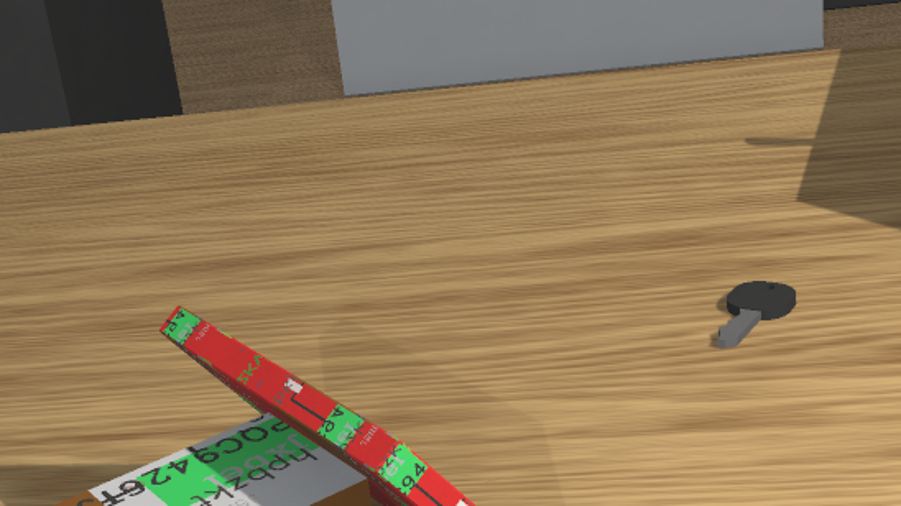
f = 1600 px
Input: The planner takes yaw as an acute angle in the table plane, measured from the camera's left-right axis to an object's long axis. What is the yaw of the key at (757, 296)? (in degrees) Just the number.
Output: 59
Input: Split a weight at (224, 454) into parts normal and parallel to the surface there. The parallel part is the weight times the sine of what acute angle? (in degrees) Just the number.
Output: 0
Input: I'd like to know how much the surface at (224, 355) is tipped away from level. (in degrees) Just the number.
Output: 35
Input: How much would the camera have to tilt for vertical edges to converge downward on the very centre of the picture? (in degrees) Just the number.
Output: 67
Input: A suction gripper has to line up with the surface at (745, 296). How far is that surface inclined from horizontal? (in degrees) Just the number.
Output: 0
